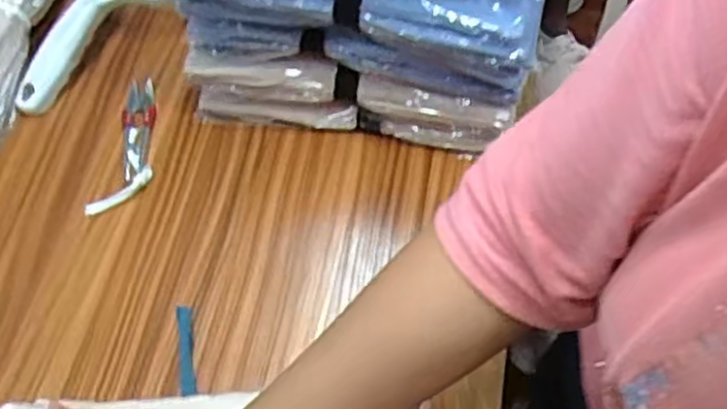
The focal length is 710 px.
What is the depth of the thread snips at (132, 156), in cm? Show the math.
Opposite edges: (149, 78), (96, 216)
Actual size ≈ 11.9 cm
Size in pixels = √((149 − 96)² + (216 − 78)²) = 148 px
Depth = focal length × actual size / size in pixels = 710 × 11.9 / 148 = 57.1 cm
